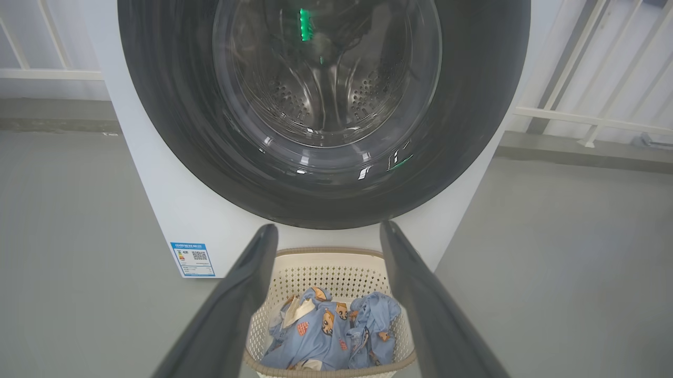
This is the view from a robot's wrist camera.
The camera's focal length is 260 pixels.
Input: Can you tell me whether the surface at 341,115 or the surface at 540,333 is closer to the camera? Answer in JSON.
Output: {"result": "surface at 341,115"}
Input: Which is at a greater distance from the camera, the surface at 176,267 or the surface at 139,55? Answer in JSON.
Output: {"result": "surface at 176,267"}
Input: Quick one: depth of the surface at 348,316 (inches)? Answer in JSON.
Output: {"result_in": 18.5}
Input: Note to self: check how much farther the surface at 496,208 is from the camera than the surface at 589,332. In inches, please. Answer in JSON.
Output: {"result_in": 14.5}
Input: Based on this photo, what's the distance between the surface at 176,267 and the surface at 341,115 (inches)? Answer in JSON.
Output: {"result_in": 19.9}
